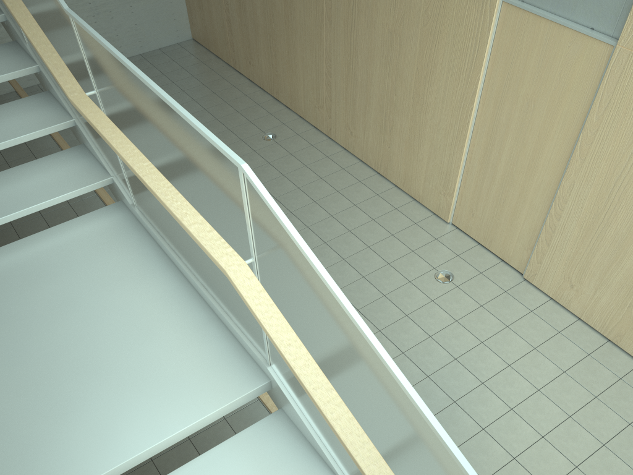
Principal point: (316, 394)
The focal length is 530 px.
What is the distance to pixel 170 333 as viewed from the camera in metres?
2.68

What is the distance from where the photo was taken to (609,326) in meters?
4.58

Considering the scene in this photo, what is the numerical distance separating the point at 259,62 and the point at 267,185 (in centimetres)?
235

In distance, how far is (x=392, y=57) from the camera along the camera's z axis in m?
5.14

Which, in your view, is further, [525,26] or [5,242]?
[5,242]

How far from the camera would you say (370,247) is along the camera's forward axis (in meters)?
5.44

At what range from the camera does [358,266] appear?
528 cm

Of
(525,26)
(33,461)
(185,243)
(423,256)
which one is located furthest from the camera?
(423,256)

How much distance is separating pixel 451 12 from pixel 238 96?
12.6 ft

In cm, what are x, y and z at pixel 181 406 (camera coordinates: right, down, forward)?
(-62, 5, 242)

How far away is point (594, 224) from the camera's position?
4228mm

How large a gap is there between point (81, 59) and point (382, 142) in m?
3.96

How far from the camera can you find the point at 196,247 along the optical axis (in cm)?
253

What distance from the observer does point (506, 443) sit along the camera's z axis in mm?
4079

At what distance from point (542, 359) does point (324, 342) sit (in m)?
3.38

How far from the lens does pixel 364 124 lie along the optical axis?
5.98 m

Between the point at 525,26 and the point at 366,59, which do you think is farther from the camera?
the point at 366,59

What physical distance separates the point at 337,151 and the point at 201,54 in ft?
11.3

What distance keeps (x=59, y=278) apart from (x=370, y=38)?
4.21 metres

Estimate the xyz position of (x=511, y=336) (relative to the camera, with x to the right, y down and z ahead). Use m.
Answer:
(1.75, -0.52, 4.71)

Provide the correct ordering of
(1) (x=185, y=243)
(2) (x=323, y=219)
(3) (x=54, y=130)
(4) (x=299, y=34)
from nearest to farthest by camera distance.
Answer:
1. (1) (x=185, y=243)
2. (3) (x=54, y=130)
3. (2) (x=323, y=219)
4. (4) (x=299, y=34)

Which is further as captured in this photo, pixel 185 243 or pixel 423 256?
pixel 423 256

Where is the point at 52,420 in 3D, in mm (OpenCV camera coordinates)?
(-1204, 116, 2392)
